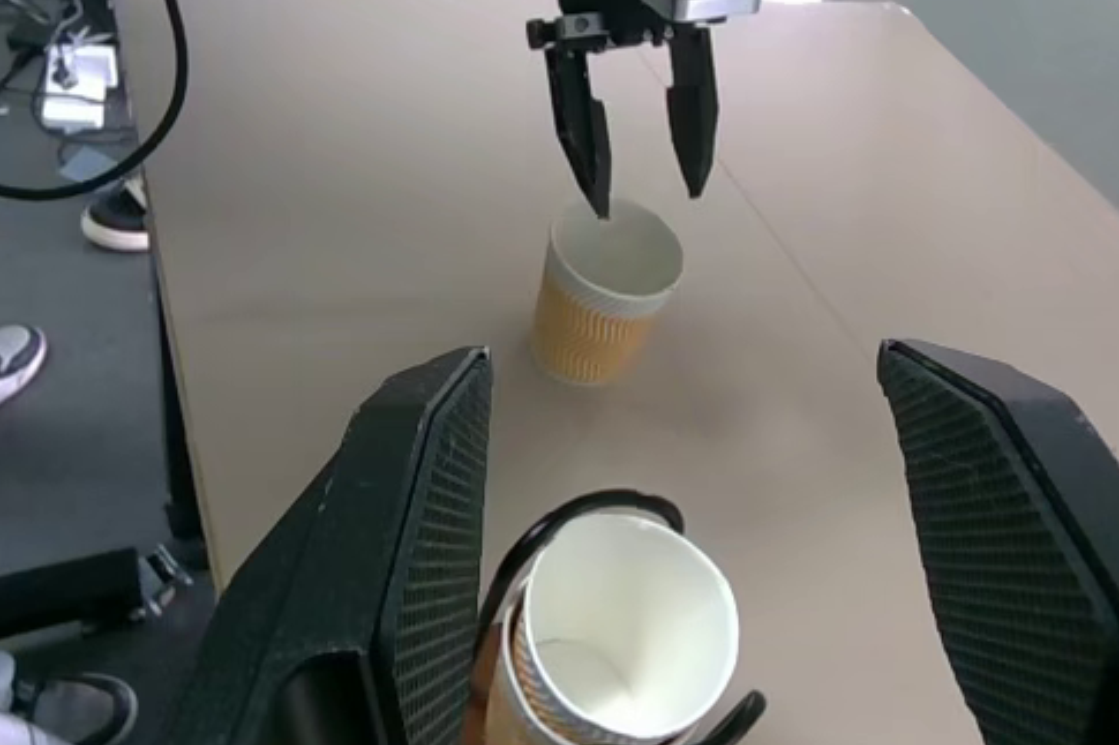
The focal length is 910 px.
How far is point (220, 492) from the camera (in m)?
0.390
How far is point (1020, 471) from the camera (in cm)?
7.3
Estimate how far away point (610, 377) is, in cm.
48.2
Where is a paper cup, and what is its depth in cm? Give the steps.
Pixel: (612, 271)
Edge pixels: (592, 384), (625, 202)
Apparent span = sqrt((625 - 592)**2 + (384 - 202)**2) = 185 px
Actual span ~ 9.7 cm
Depth = focal length * actual span / apparent span = 910 * 9.7 / 185 = 47.7 cm
